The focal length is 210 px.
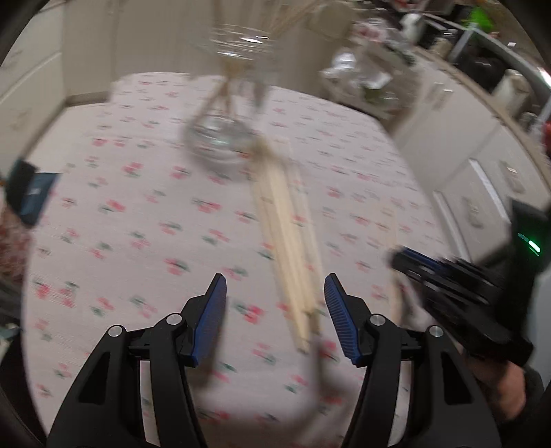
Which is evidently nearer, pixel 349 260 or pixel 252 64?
pixel 252 64

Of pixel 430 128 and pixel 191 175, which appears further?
pixel 430 128

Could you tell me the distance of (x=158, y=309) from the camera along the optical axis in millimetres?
110

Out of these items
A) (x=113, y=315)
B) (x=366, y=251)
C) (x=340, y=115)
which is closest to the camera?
(x=113, y=315)

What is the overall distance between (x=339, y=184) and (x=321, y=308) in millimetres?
144

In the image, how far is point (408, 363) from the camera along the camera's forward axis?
13.7 centimetres

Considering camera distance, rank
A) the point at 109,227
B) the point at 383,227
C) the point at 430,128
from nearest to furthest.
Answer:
the point at 109,227 < the point at 383,227 < the point at 430,128

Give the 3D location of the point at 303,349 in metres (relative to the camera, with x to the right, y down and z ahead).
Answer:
(0.020, 0.085, 0.126)

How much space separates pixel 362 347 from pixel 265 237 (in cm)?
11.4

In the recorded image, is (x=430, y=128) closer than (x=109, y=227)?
No

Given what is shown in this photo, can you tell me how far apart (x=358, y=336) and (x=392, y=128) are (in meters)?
1.177

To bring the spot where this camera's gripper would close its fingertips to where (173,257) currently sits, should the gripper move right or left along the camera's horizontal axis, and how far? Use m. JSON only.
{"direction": "left", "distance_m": 0.068}

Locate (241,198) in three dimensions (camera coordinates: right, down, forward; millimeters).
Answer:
(-28, -22, 178)

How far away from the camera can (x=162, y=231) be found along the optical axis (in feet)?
0.453

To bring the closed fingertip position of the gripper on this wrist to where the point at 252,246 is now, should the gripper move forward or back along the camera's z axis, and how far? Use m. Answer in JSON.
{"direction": "forward", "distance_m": 0.027}

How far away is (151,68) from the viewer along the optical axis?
702mm

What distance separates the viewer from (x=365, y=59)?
0.609m

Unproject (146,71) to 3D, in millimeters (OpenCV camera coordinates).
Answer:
(-637, -766, 705)

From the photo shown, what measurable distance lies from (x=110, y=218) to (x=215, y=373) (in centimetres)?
13.1

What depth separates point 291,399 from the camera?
0.103 metres

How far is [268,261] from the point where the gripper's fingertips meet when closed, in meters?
0.026

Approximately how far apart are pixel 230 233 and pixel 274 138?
0.466ft

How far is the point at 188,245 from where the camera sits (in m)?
0.140

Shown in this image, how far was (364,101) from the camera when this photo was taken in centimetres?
76.6

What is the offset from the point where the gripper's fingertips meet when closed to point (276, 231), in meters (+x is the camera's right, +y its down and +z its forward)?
(0.002, -0.029, 0.041)

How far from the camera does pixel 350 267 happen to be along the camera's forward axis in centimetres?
17.7

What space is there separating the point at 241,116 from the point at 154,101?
0.122 metres
